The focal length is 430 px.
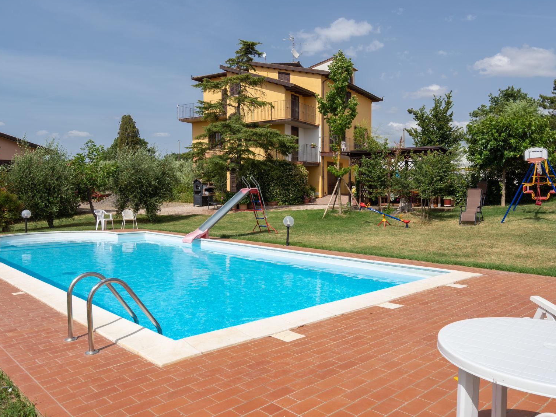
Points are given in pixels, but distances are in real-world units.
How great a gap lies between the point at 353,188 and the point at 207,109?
9496mm

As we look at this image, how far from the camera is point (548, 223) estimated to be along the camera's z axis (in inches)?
610

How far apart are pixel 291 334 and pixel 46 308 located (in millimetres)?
3592

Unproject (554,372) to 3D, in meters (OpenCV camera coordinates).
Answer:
(1.21, 0.71, 1.86)

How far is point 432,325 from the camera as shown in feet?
16.9

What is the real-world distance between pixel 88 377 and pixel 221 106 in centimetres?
2223

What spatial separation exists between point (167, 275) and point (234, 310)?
11.4 ft

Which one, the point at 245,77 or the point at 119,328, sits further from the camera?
the point at 245,77

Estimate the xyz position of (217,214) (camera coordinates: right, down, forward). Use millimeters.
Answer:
(-2218, 215, 15911)

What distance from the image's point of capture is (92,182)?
880 inches

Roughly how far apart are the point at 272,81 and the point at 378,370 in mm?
26131

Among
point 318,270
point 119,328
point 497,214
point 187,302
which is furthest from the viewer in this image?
point 497,214

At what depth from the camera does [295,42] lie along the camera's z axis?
111ft

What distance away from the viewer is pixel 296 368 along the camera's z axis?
393 cm

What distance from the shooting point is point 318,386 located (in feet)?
11.7

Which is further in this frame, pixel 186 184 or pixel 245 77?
pixel 186 184

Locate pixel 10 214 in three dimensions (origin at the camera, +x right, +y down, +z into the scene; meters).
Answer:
(-11.16, 0.24, 18.11)

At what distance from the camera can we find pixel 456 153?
17830 mm

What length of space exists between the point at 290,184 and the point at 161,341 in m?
23.5

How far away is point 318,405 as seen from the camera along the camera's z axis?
3.24 meters

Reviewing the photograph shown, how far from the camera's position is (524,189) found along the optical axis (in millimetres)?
19649

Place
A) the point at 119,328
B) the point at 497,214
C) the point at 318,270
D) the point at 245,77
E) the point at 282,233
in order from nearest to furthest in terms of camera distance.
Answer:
the point at 119,328, the point at 318,270, the point at 282,233, the point at 497,214, the point at 245,77
